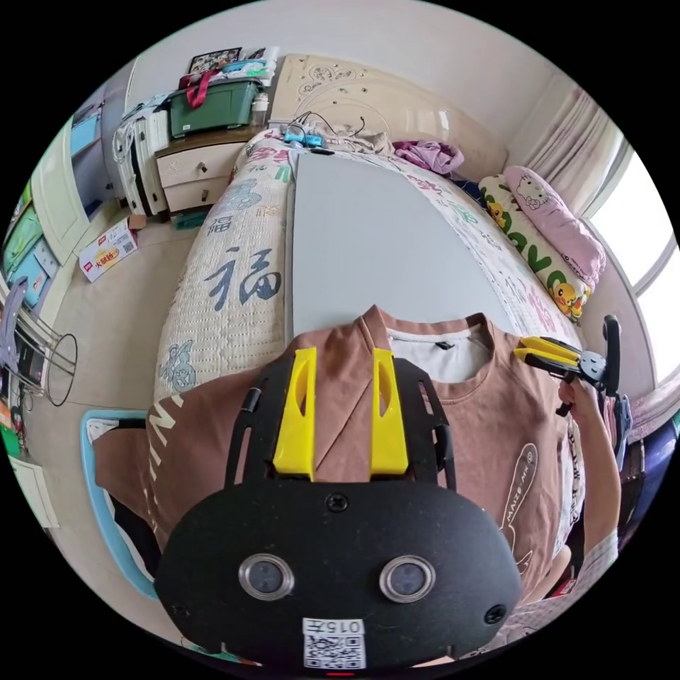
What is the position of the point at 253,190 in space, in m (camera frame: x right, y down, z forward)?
(-0.194, -0.339, 0.330)

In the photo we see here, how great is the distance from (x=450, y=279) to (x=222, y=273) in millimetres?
371

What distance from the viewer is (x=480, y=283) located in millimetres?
352

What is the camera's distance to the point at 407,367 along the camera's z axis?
103 mm

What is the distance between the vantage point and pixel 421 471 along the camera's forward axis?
57 millimetres

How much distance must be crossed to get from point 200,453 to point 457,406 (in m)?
0.271

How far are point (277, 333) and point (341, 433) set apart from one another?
121mm

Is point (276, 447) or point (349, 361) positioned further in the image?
point (349, 361)

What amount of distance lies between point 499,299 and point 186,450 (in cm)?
57.5

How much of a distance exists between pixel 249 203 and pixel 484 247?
0.660 m

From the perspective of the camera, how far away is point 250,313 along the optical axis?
21.5 centimetres

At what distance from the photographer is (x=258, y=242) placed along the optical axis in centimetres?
26.5

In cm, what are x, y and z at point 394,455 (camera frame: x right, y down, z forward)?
(1.8, 3.9, 6.3)

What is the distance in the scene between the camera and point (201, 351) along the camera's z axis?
0.185 meters

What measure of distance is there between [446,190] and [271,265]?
993 mm

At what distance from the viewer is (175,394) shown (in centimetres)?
15.6

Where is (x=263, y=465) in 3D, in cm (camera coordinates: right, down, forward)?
(-2.7, 4.2, 5.9)

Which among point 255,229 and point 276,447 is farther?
point 255,229

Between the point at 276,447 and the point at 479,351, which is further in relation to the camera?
the point at 479,351

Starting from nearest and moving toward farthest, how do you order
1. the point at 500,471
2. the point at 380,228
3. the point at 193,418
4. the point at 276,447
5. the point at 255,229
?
the point at 276,447 → the point at 193,418 → the point at 500,471 → the point at 255,229 → the point at 380,228

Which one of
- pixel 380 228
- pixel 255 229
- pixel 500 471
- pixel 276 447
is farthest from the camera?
pixel 380 228

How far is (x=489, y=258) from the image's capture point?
457 mm

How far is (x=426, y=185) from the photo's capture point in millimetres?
638
